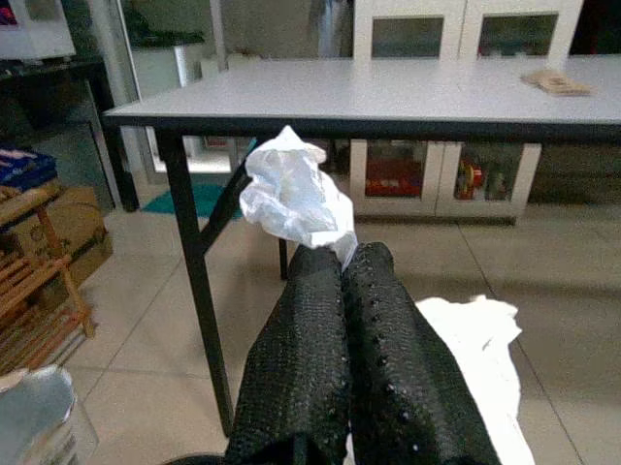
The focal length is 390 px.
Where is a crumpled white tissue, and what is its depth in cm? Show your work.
Location: (291, 198)
Endpoints: (246, 164), (354, 215)
Size in pixels = √((354 - 246)² + (215 - 164)²) = 119 px
Real size ≈ 3.0 cm
Distance from the camera = focal length · real size / size in pixels = 390 · 3.0 / 119 = 9.8 cm
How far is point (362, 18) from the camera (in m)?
1.29
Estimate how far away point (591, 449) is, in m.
0.81
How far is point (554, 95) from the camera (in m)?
0.56
